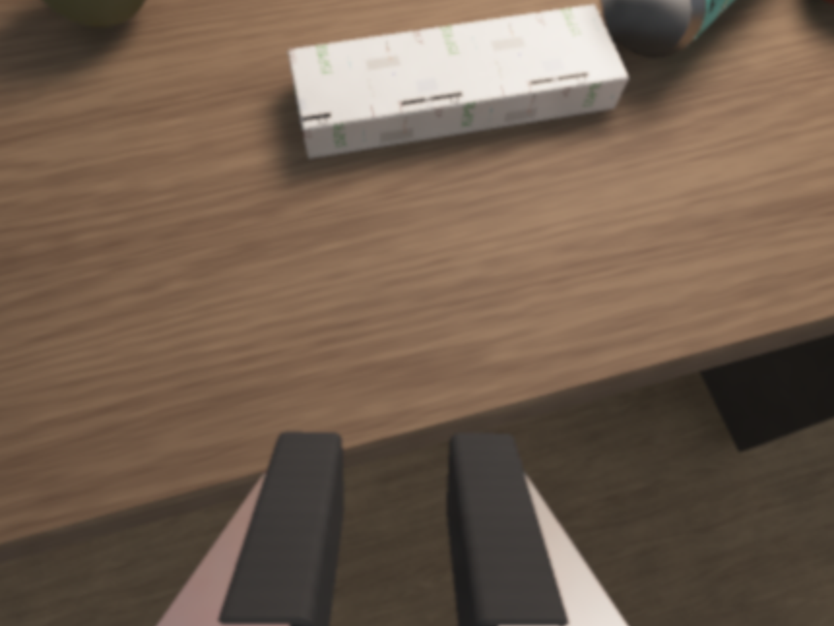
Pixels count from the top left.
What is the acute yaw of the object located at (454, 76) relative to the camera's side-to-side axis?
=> Around 13°.
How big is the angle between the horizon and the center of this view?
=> Around 66°.
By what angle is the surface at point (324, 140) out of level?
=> Around 90°.
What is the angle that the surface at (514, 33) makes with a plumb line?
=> Around 90°.
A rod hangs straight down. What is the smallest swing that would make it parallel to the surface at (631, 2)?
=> Around 0°.
